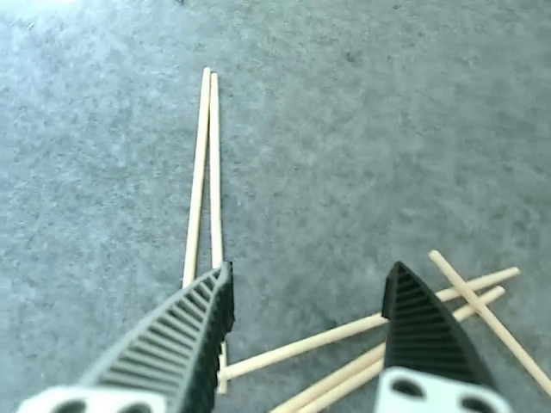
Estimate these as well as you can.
- Please report the distance between the lens and the spot at [213, 324]. [mm]
= 102
- Find out if the spot at [294, 310] is farther than 300 mm from the camera
Yes or no?
= no
- How far is the spot at [229, 151] from me, looking through this camera, in mm?
= 199
- Guess how far the spot at [116, 241] is from the lens. [mm]
= 188
- How much distance separates the camera from the spot at [57, 147], in mm?
= 189
- Please tell me the depth of the spot at [291, 374] as seen from the camera. [mm]
= 182
